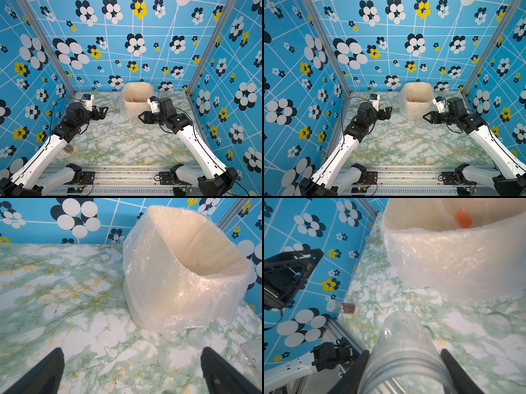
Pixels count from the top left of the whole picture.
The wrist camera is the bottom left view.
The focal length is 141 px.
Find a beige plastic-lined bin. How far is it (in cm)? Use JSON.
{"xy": [161, 291], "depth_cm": 24.2}
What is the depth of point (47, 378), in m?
0.080
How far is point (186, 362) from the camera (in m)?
0.413
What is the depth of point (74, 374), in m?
0.314
